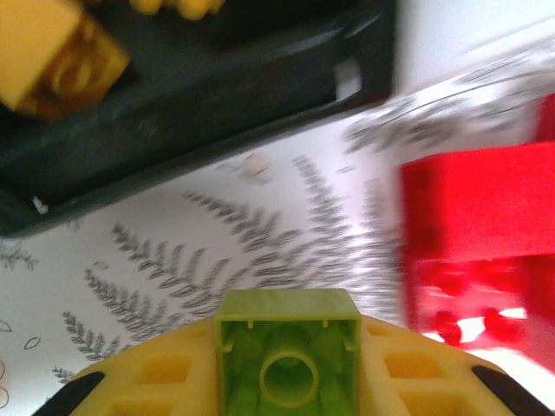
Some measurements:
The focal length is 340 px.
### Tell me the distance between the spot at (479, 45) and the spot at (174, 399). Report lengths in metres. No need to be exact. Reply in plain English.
From the spot at (479, 45) to the spot at (174, 399) it is 0.15 meters.

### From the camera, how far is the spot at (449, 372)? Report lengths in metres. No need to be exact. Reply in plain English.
The range from the camera to the spot at (449, 372) is 0.06 meters.

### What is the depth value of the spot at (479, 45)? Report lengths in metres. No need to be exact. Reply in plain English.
The camera is separated from the spot at (479, 45) by 0.12 meters.

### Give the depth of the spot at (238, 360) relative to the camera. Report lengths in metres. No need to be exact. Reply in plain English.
Judging by eye, the spot at (238, 360) is 0.08 meters from the camera.

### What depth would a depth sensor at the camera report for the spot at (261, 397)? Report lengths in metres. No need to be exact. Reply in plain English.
Along the camera's viewing axis, the spot at (261, 397) is 0.08 meters out.

